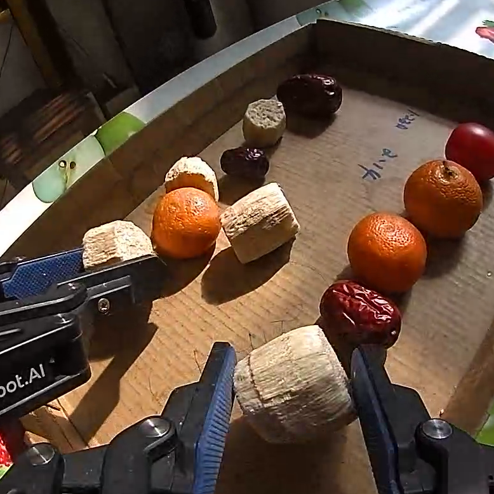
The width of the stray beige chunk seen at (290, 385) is 0.033 m.
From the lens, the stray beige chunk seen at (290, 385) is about 0.108 m away.
